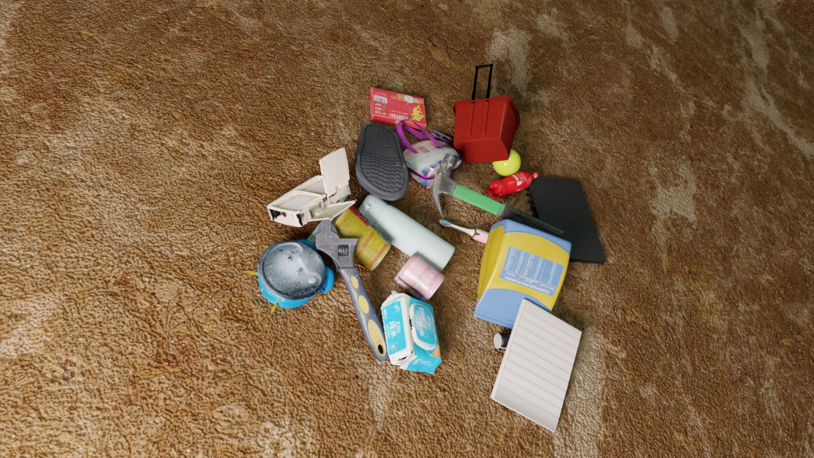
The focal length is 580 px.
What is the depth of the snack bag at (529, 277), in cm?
119.4
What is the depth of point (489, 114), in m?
1.30
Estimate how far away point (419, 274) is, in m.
1.08
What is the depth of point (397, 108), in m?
1.37
